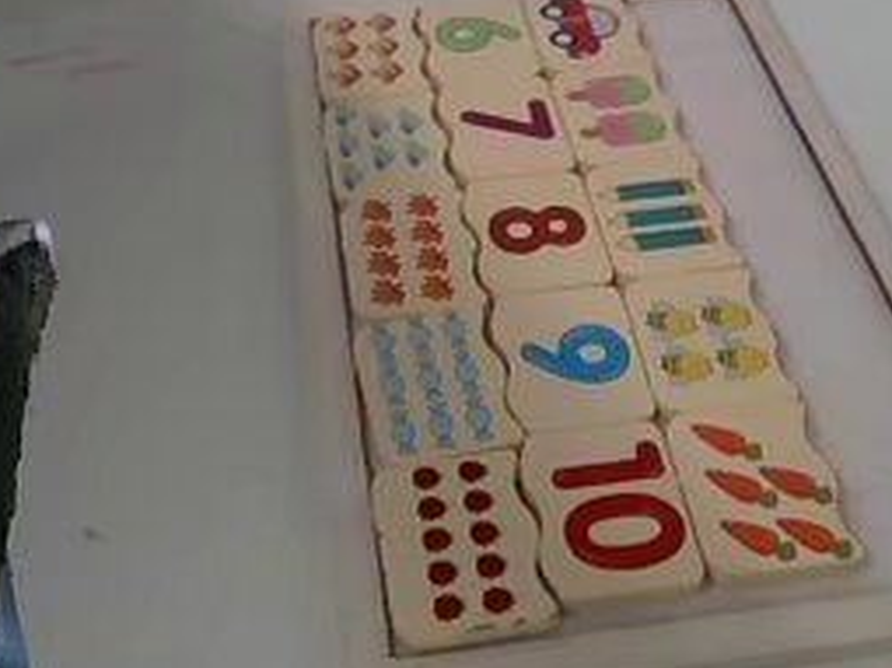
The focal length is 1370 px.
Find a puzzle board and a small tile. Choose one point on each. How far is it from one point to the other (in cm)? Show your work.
Puzzle board: at (655, 421), depth ≈ 26.1 cm
Small tile: at (599, 491), depth ≈ 24.9 cm
Difference across the image ≈ 1.6 cm
Depth difference = 26.1 − 24.9 = 1.2 cm
Total distance = √(difference across the image² + depth difference²) = √(1.6² + 1.2²) = 2.0 cm
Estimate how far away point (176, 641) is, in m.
0.236
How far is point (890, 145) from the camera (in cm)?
31.8
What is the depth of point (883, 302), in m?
0.282
